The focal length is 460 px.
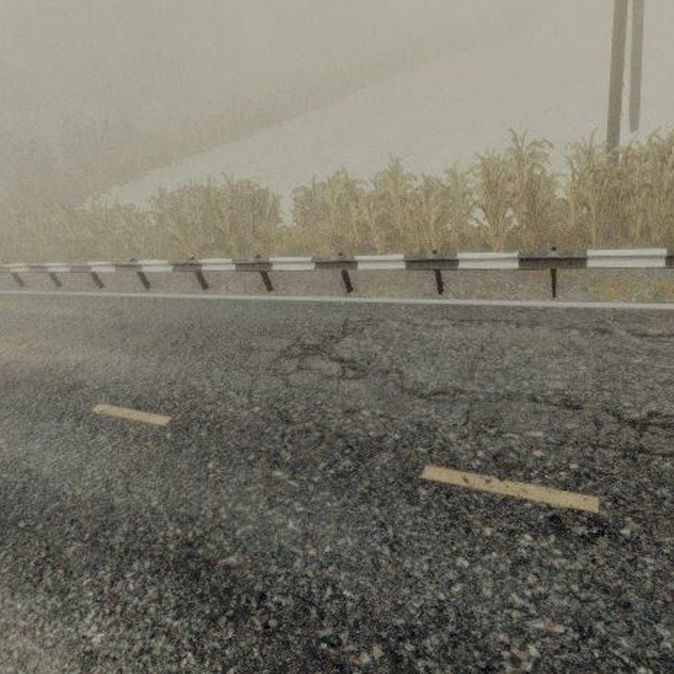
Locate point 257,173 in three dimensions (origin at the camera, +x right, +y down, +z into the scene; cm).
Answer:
(-398, -841, 2399)

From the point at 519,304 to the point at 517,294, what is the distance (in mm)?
515

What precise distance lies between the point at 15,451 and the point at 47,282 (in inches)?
364

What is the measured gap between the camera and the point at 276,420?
6.60 metres

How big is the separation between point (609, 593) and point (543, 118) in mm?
19580

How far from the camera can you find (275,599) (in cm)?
458

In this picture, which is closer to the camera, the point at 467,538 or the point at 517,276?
the point at 467,538

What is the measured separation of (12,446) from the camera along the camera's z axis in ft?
26.0

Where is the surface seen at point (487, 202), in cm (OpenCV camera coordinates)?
(281, -250, 839)

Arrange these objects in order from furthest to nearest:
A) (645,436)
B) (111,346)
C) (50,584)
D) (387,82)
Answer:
(387,82), (111,346), (50,584), (645,436)

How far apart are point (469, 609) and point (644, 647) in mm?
1298

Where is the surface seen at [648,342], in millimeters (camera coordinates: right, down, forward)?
(4136, 62, 5895)

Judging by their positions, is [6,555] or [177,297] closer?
[6,555]

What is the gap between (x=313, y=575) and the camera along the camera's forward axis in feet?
15.2

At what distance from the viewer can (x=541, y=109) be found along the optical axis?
19.6m

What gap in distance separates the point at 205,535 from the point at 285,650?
167cm

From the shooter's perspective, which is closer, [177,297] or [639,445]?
[639,445]

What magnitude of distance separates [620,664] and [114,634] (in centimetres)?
457

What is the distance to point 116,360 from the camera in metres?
9.32

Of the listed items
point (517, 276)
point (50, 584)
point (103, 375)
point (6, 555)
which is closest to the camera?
point (50, 584)

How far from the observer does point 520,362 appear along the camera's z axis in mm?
6226
